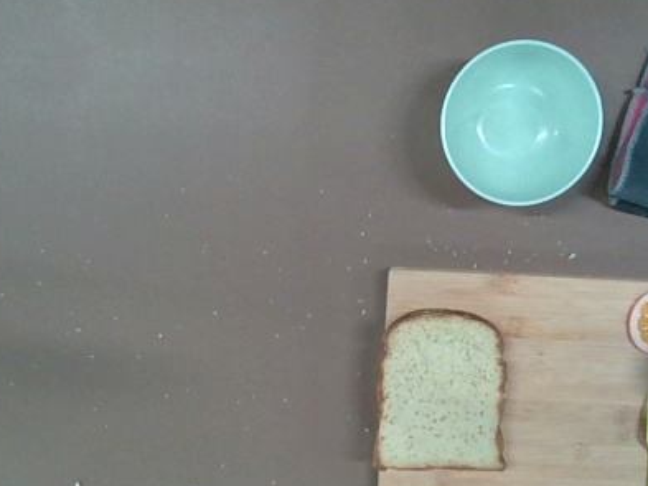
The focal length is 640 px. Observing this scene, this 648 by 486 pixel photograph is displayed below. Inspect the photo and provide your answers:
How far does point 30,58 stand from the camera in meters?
0.560

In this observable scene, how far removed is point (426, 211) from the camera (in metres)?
0.539

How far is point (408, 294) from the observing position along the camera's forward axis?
0.537 m

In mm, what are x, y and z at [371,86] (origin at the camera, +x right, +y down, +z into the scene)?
(40, -127, 531)

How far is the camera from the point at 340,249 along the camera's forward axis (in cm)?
55.1

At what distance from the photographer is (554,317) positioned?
0.522 meters

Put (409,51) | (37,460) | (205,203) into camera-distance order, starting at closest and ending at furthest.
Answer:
1. (409,51)
2. (205,203)
3. (37,460)

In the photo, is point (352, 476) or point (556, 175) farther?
point (352, 476)

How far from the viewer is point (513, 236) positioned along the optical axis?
1.747ft

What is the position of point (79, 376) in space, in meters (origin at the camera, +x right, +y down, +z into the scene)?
(-0.222, 0.123, 0.591)

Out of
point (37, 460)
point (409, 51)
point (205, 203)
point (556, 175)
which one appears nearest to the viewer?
point (556, 175)

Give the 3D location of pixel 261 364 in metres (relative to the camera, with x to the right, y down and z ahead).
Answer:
(-0.056, 0.110, 0.571)

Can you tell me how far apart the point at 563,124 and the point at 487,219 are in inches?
3.82

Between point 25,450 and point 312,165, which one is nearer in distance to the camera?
point 312,165

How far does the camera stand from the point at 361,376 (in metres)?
0.563

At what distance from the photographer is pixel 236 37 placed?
1.769 ft

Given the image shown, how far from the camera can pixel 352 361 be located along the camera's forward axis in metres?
0.562

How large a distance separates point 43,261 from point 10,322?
6.7cm

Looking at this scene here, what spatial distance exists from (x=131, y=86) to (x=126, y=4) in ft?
0.211

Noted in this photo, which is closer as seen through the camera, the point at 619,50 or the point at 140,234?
the point at 619,50

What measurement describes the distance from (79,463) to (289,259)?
282 mm

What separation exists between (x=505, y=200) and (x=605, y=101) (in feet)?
0.414

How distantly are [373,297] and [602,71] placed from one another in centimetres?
26.4
